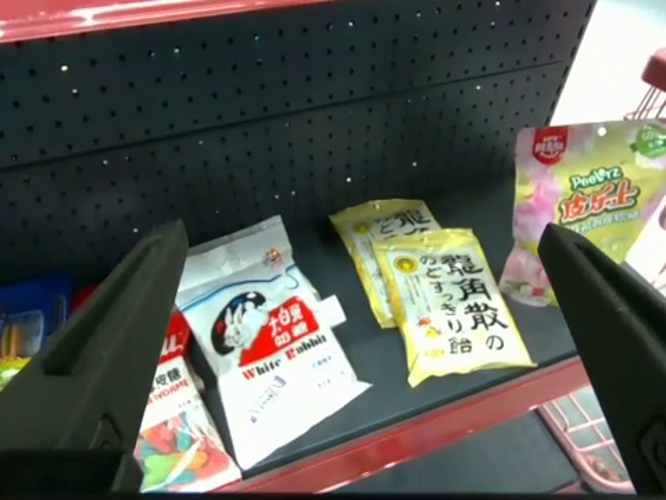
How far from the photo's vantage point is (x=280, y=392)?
420 mm

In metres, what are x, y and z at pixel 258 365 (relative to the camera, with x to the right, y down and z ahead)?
(-0.070, 0.110, 0.428)

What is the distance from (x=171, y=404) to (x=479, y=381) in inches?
11.69

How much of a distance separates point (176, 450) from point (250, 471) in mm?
67

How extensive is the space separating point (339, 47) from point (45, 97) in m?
0.29

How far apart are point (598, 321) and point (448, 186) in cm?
57.0

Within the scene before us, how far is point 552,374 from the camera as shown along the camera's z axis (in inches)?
18.79

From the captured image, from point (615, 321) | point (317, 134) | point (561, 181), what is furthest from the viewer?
point (317, 134)

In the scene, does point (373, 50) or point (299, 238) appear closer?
point (373, 50)

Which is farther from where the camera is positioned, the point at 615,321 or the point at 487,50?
the point at 487,50

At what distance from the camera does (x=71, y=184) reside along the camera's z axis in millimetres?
468

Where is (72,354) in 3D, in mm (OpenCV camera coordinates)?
(-48, 20, 84)

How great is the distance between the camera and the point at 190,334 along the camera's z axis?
454 millimetres

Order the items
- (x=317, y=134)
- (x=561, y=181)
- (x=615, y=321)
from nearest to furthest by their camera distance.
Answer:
1. (x=615, y=321)
2. (x=561, y=181)
3. (x=317, y=134)

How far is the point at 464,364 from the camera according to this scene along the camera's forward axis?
17.87 inches

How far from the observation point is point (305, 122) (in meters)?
0.52

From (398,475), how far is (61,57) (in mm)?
749

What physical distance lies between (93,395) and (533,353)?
1.594 feet

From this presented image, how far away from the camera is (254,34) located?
44.1 cm

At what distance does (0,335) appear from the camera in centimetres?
45.2

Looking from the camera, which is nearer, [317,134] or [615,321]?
[615,321]

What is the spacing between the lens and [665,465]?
0.258 ft

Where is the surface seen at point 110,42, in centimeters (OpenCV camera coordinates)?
(-19.7, -18.3, 40.2)
